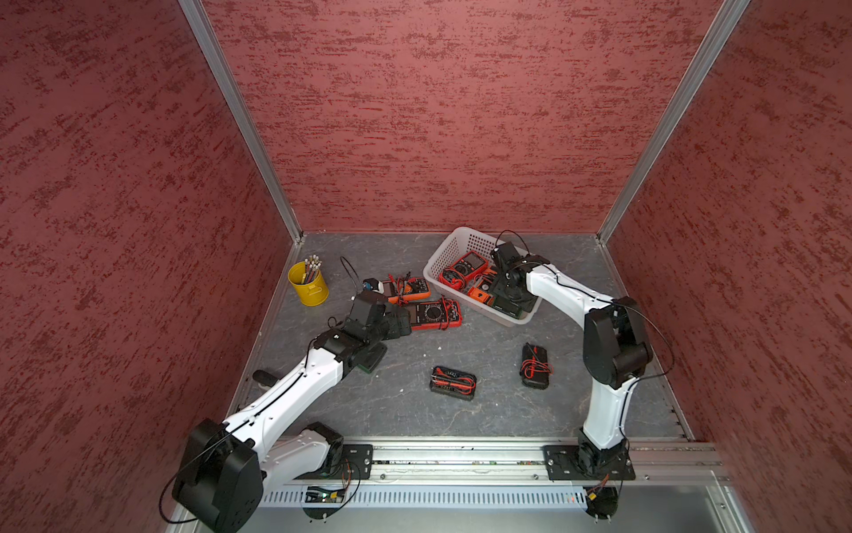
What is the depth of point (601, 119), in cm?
92.1
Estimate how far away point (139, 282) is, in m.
0.605
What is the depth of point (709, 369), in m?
0.795
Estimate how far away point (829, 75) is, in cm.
55.7
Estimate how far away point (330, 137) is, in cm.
96.1
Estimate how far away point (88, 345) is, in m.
0.519
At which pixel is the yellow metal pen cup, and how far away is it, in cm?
(314, 293), 97.2 cm
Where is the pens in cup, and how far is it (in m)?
(313, 263), 0.912 m
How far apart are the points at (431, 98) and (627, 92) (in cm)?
53.0
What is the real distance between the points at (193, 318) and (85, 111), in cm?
43.4
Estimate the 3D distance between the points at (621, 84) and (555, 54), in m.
0.210
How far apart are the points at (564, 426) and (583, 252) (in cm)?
63.1
